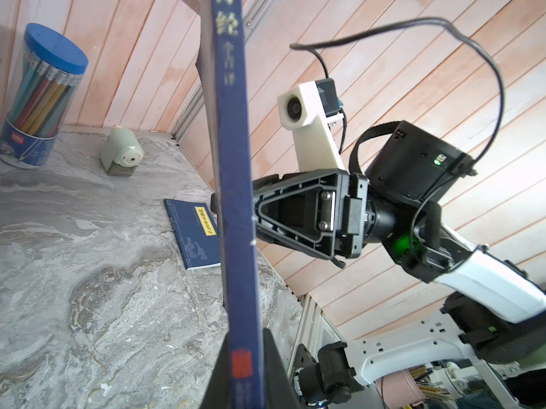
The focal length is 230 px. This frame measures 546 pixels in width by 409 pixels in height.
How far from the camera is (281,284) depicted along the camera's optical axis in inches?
28.40

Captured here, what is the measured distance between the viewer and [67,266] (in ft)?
1.02

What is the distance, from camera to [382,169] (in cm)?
24.3

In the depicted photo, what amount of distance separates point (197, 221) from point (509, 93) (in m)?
0.78

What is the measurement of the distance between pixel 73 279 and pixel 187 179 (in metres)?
0.41

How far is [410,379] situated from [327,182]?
32.56 inches

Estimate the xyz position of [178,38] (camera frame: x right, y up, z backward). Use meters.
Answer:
(-0.238, 0.387, -0.555)

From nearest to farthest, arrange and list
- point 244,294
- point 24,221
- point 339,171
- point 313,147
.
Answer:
point 244,294 < point 339,171 < point 313,147 < point 24,221

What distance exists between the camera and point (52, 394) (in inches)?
9.02

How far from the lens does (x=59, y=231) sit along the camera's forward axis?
0.33m

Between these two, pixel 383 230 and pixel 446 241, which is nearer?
pixel 383 230

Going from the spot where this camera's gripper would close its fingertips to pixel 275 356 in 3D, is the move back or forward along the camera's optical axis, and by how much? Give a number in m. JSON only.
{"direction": "back", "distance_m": 0.020}

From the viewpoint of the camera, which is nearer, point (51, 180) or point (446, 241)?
point (446, 241)

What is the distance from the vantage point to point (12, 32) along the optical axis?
0.32 metres

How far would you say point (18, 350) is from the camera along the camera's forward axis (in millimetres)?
227

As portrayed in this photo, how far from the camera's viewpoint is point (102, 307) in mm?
316

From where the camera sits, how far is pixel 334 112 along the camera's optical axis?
0.677ft

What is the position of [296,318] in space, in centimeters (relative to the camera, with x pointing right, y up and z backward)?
(6.5, -31.3, -67.5)

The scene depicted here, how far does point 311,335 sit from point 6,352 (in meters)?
0.65

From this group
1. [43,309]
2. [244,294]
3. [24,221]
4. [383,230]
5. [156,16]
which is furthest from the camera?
[156,16]

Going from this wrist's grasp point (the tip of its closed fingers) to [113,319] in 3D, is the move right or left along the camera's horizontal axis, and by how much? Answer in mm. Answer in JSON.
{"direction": "left", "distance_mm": 230}

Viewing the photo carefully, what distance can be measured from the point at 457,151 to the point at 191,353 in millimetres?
442

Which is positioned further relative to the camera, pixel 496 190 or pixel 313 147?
pixel 496 190

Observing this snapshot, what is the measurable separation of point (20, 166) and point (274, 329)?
0.60m

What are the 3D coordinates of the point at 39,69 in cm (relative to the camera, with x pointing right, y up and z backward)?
(-30.2, 16.4, -26.6)

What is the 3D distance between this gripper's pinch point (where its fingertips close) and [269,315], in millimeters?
540

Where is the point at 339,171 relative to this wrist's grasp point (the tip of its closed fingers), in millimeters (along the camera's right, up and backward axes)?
(57, 74, -77)
